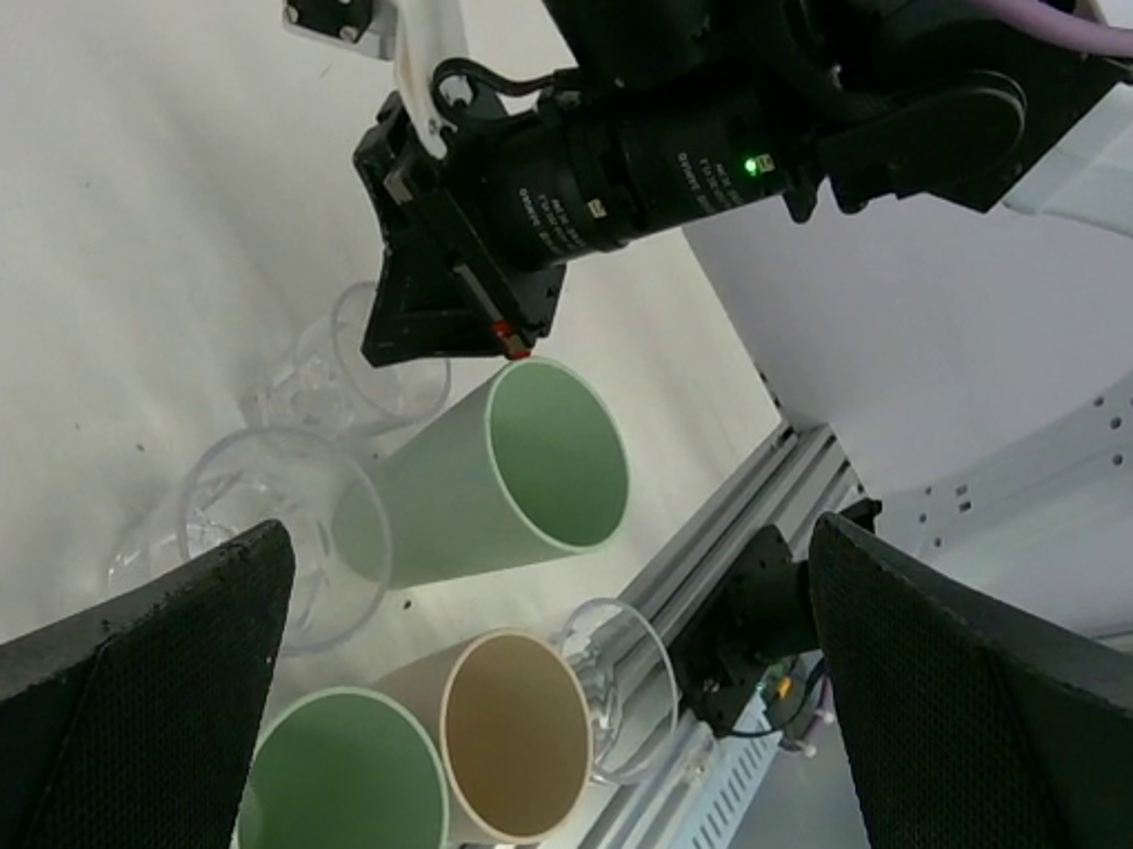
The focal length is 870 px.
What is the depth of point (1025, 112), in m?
0.246
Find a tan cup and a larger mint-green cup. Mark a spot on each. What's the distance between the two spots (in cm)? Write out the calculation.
Tan cup: pixel (503, 710), depth ~ 37.1 cm
Larger mint-green cup: pixel (527, 445), depth ~ 41.5 cm
Gap across the image ~ 11.2 cm
Depth gap = 41.5 - 37.1 = 4.4 cm
Total distance = sqrt(gap across the image**2 + depth gap**2) = sqrt(11.2**2 + 4.4**2) = 12.0 cm
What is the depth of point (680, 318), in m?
0.745
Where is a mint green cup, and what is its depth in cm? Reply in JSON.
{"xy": [345, 812], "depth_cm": 31.7}
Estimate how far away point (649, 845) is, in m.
0.500
